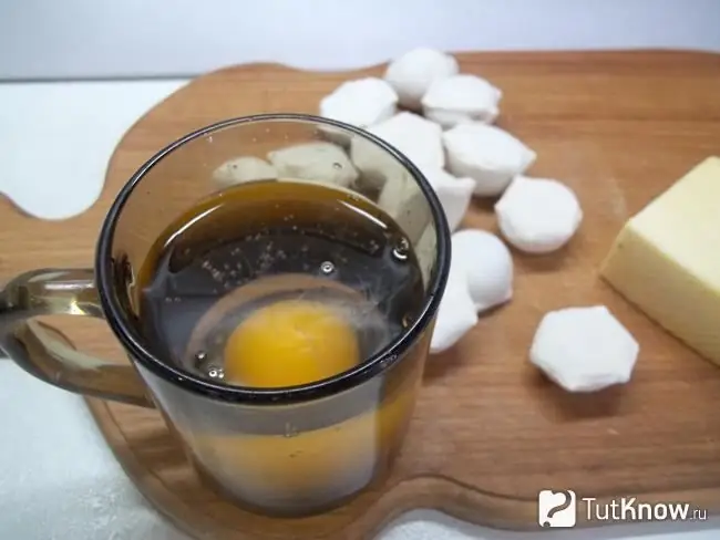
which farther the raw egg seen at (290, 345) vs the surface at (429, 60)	surface at (429, 60)
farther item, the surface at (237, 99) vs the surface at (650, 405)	surface at (237, 99)
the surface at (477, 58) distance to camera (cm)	46.0
